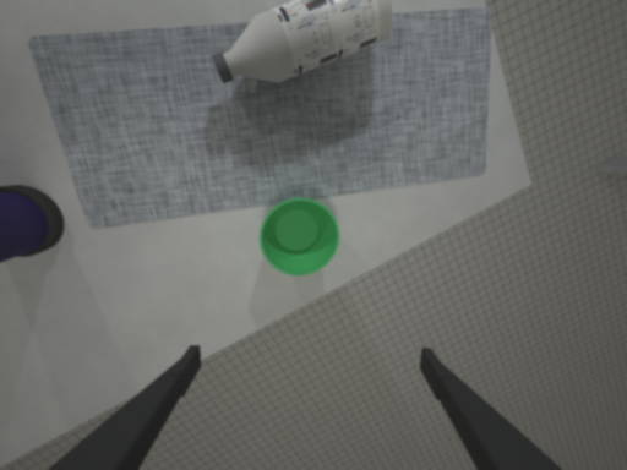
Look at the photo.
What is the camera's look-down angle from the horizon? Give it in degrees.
73 deg
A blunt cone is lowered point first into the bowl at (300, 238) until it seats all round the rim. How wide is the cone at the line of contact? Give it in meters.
0.10 metres
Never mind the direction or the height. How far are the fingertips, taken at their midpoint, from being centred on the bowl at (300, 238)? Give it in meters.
0.02 metres
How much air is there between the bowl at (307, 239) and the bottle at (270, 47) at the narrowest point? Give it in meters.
0.14 metres
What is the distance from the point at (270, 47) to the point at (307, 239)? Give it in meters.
0.24 metres
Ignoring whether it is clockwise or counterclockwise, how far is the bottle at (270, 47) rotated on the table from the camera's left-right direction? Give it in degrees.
22 deg
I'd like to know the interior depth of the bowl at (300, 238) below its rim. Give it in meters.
0.04 metres
